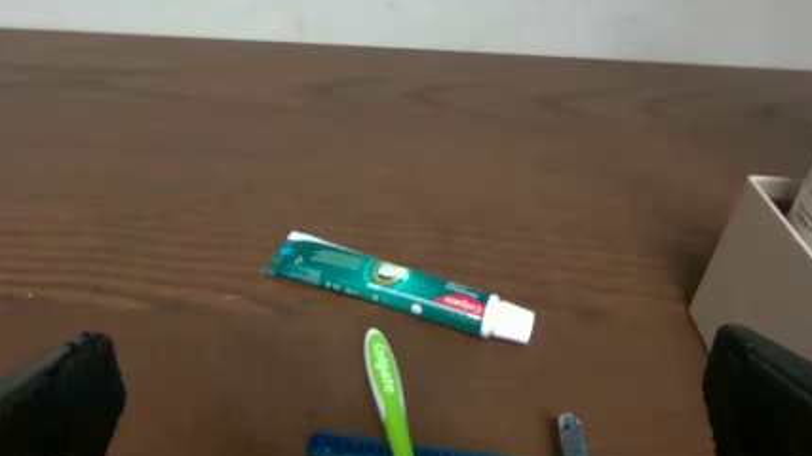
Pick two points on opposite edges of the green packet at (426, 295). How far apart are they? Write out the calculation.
Actual size ≈ 14.1 cm
Edge pixels: (278, 251), (531, 326)
Size in pixels = sqrt((531 - 278)^2 + (326 - 251)^2) = 264 px
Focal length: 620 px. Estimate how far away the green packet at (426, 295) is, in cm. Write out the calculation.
Distance from the camera = focal length * actual size / size in pixels = 620 * 14.1 / 264 = 33.1 cm
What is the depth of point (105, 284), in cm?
32.5
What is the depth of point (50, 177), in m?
0.399
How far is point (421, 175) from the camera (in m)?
0.433
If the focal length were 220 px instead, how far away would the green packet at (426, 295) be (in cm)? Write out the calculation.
Distance from the camera = focal length * actual size / size in pixels = 220 * 14.1 / 264 = 11.8 cm
